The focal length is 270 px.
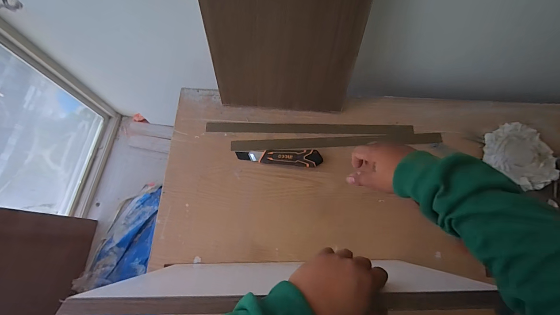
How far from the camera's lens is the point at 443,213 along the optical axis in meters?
0.307

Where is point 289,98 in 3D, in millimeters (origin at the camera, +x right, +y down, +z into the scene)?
(25, -163, 738)

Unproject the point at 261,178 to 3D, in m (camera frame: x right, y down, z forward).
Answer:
(-0.050, 0.057, 0.709)

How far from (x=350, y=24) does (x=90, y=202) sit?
1.436 meters

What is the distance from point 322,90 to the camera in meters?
0.707

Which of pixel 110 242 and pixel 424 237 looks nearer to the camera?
pixel 424 237

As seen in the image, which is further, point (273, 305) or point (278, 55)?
point (278, 55)

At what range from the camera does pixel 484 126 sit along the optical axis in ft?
2.429

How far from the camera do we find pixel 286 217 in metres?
0.686

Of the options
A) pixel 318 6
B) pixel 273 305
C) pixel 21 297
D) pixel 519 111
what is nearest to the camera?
pixel 273 305

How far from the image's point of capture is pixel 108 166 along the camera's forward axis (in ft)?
4.578

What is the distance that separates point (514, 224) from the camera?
260mm

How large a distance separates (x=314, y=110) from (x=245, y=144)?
217 mm

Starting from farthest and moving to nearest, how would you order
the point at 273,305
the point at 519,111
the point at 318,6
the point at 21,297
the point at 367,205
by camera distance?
the point at 21,297
the point at 519,111
the point at 367,205
the point at 318,6
the point at 273,305

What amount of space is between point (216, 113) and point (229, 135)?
77 mm

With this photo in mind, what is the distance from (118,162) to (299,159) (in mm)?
1103

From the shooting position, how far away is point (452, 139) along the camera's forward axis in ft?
2.413

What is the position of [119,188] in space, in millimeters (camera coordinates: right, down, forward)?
(-816, 156, 1357)

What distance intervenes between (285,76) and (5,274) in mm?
1165

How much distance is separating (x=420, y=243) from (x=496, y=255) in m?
0.429

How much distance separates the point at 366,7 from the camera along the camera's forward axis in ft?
1.741

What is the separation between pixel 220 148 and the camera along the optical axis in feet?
2.423

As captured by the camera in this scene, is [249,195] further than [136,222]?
No
